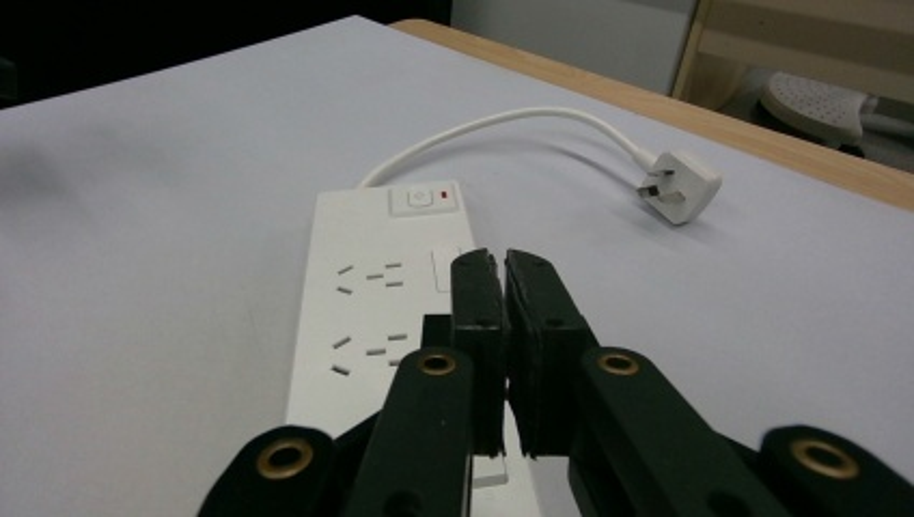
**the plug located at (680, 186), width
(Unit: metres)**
Around 0.038 m across.

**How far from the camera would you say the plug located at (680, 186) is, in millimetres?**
273 mm or so.

